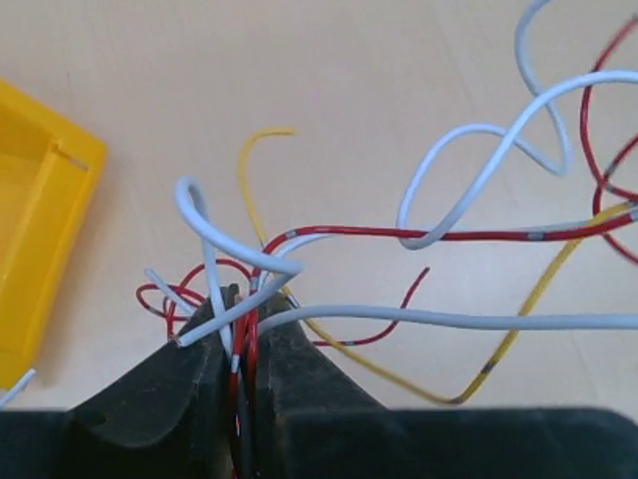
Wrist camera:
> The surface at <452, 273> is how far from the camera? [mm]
322
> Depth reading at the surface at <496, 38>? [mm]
359
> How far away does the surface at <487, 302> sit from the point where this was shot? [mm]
320
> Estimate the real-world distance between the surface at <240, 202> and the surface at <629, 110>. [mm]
227
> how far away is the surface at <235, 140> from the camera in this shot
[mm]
324
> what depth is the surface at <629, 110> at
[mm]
357
